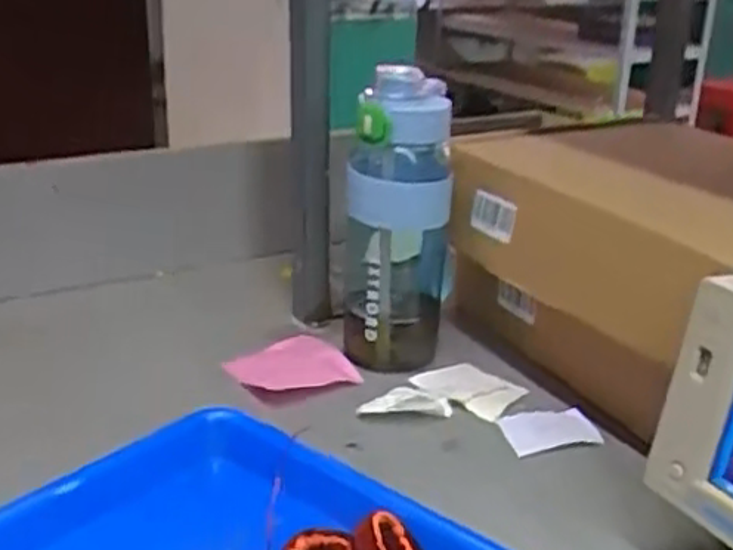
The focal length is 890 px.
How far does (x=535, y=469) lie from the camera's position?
600mm

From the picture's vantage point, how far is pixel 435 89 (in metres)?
0.651

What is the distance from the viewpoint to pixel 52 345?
741 millimetres

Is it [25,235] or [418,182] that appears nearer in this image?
[418,182]

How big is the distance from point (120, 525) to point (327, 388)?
0.194m

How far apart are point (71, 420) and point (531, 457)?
378 mm

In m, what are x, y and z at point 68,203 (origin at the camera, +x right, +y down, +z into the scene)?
(-0.271, -0.065, 0.817)

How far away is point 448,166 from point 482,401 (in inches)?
6.92

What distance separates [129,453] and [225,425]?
2.37 inches

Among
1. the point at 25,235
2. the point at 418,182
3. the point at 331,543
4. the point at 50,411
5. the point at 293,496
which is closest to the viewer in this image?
the point at 331,543

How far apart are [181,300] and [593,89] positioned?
2197 millimetres

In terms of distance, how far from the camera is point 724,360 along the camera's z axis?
1.454 feet

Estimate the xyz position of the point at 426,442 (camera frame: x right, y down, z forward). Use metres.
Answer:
(0.040, 0.113, 0.602)

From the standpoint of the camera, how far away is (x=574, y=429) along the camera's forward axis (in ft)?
2.043

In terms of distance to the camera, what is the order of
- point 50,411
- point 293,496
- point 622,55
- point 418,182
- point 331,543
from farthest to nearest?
point 622,55
point 50,411
point 418,182
point 293,496
point 331,543

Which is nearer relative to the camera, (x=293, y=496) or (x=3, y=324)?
(x=293, y=496)

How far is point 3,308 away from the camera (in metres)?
0.764

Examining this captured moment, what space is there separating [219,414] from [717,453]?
0.979 feet

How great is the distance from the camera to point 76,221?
85.7 centimetres

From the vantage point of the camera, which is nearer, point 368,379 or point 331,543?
point 331,543

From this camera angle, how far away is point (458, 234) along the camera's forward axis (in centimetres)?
75.9

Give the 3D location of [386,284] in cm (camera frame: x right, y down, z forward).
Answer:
(1.5, 0.7, 66.8)

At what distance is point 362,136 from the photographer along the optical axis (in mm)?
632
